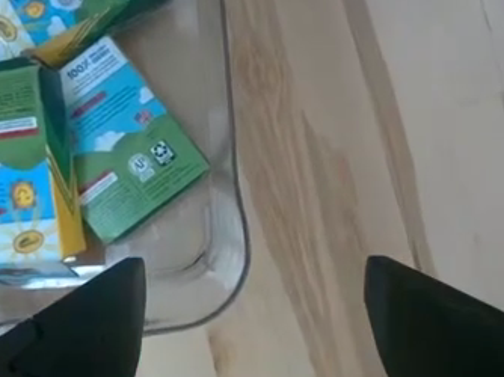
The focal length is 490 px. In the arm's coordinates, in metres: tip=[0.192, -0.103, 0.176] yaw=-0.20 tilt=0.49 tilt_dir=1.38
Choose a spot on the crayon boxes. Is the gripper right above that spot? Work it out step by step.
Crayon boxes: pixel (41, 142)
Going straight down, the gripper lands at: (236, 268)
Error right in the picture ≈ -0.097 m
Error up in the picture ≈ 0.062 m
Picture right, in the arm's axes = (cos(yaw), sin(yaw)) = (cos(-0.20), sin(-0.20)) = (0.980, -0.199)
Picture up, in the arm's axes = (-sin(yaw), cos(yaw)) = (0.199, 0.980)
Move = error right × picture right + error up × picture up = -0.097 × (0.980, -0.199) + 0.062 × (0.199, 0.980) = (-0.083, 0.080) m
New position = tip + move = (0.192, -0.103) + (-0.083, 0.080) = (0.109, -0.023) m
Length of the move = √((-0.083)² + 0.080²) = 0.115 m
Lined up (within 0.02 m)? 0.115 ≥ 0.02, so no
